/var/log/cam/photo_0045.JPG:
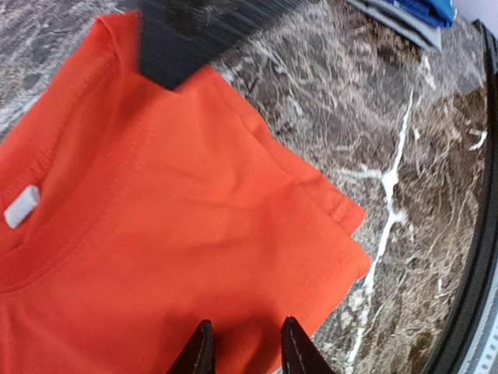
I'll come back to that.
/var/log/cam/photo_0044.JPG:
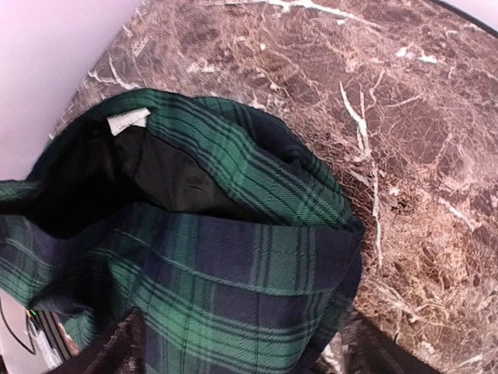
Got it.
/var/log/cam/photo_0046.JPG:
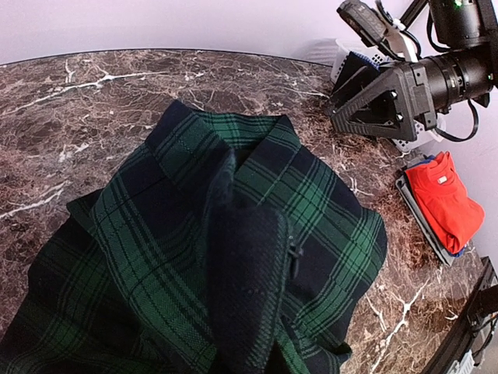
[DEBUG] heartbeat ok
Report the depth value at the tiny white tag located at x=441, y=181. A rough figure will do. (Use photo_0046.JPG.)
46 centimetres

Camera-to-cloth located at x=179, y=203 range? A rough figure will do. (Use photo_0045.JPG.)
12 centimetres

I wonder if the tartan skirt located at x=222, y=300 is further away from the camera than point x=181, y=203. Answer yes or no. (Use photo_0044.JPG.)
No

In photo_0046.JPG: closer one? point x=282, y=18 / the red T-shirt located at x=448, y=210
The red T-shirt located at x=448, y=210

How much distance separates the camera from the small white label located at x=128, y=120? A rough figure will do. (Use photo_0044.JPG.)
21 centimetres

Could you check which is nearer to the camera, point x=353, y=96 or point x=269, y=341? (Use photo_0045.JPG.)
Point x=269, y=341

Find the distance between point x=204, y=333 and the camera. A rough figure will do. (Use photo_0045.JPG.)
8 centimetres

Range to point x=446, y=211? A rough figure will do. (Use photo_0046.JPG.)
41 centimetres

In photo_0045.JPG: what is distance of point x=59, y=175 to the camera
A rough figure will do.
11 centimetres

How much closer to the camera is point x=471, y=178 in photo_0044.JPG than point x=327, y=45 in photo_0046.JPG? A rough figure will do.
49 centimetres

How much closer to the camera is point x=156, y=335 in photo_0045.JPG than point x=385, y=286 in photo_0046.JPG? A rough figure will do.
25 centimetres

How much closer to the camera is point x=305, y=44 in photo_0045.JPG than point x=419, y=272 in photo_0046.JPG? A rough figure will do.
20 centimetres

